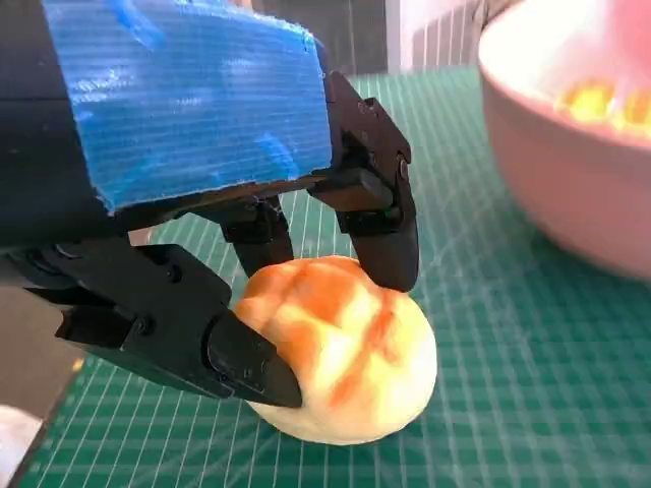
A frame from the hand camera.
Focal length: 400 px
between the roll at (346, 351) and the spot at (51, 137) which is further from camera The roll at (346, 351)
